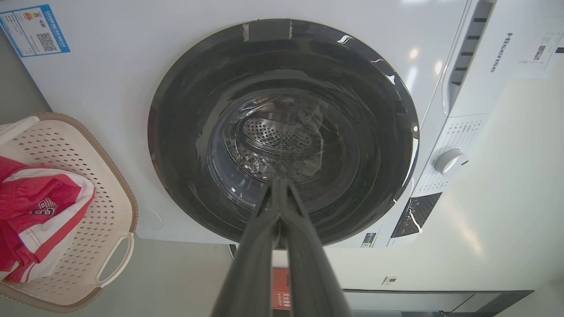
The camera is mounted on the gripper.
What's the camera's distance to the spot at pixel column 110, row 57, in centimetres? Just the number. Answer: 34.1
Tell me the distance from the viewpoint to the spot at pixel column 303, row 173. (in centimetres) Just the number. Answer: 49.1
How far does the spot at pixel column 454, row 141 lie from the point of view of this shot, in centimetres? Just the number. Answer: 42.6
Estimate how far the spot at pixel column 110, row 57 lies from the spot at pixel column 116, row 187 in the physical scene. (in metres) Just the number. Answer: 0.258
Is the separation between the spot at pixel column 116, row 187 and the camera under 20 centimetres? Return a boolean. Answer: false
